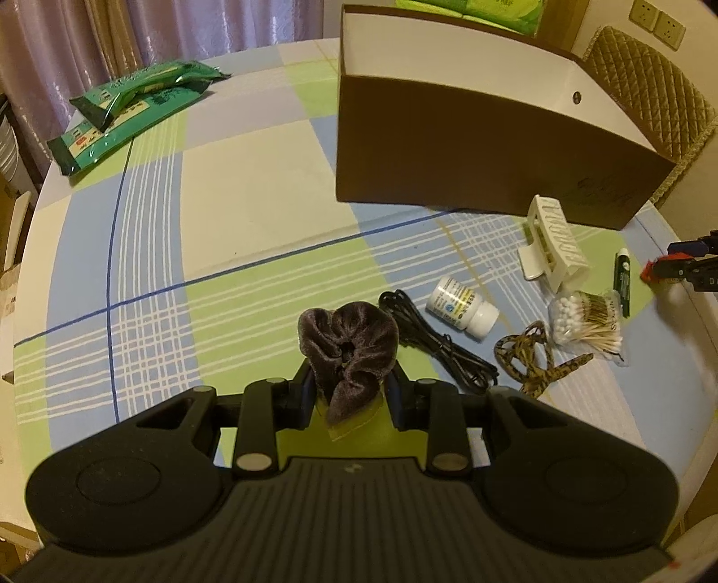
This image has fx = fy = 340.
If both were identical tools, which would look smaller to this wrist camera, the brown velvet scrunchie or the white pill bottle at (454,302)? the white pill bottle
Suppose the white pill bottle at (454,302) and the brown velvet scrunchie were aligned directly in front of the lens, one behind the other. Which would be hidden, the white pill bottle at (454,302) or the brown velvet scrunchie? the white pill bottle
